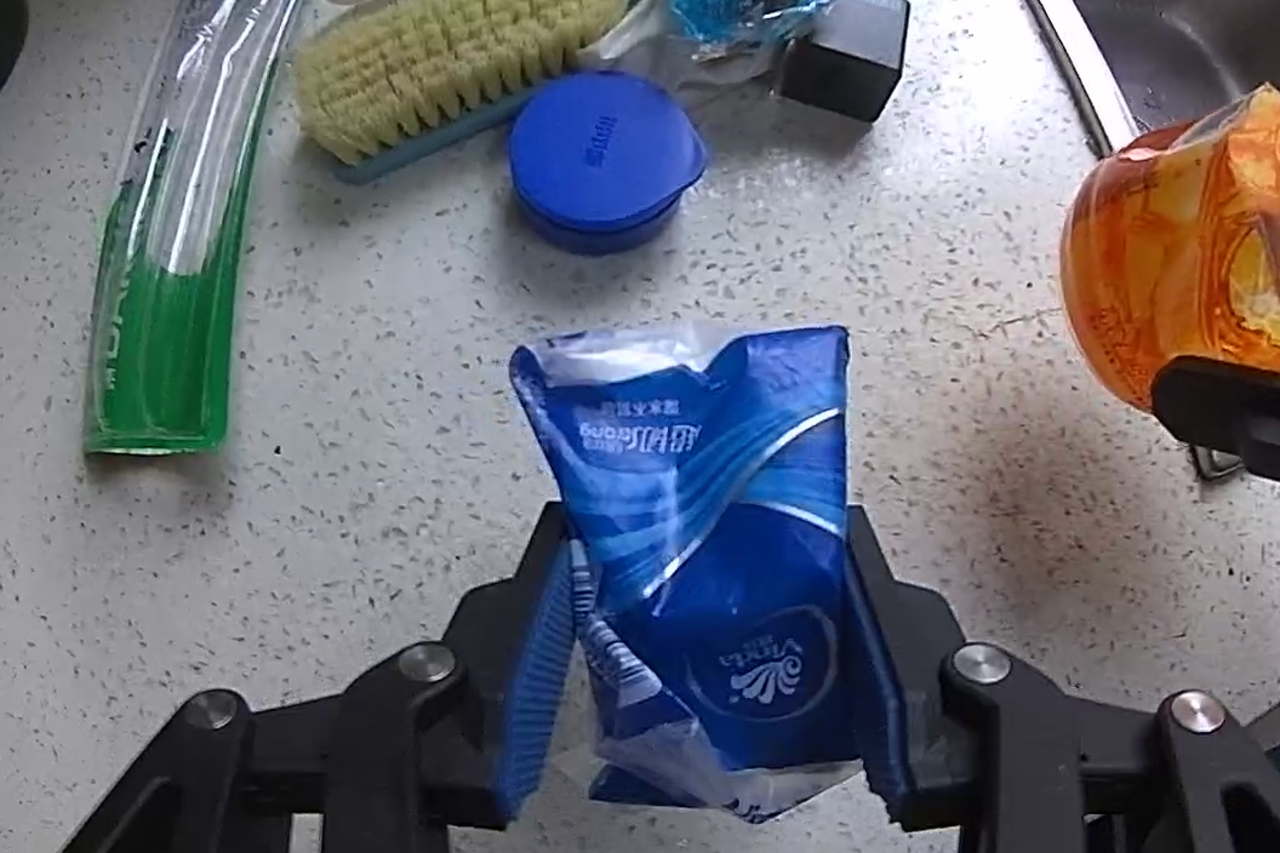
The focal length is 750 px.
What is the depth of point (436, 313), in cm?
17.3
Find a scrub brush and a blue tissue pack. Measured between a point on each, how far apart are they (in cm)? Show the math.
Scrub brush: at (428, 70), depth: about 16.4 cm
Blue tissue pack: at (697, 447), depth: about 10.3 cm
Offset across the image: about 10.3 cm
Depth offset = 16.4 - 10.3 = 6.1 cm
Total distance = sqrt(offset across the image^2 + depth offset^2) = sqrt(10.3^2 + 6.1^2) = 12.0 cm
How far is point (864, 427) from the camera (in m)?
0.177
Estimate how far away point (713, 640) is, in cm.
9.5
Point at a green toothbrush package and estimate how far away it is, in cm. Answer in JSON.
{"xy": [172, 240], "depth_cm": 15.6}
